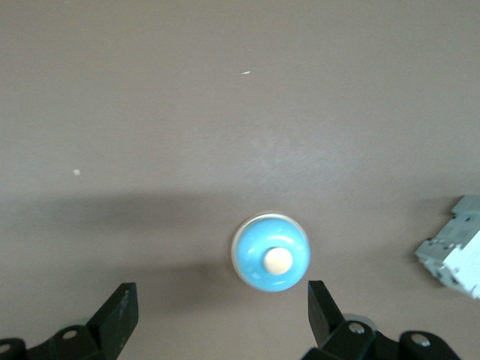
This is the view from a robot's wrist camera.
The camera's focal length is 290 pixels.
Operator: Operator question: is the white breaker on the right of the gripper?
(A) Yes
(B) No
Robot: A
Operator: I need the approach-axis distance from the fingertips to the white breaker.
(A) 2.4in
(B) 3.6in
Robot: A
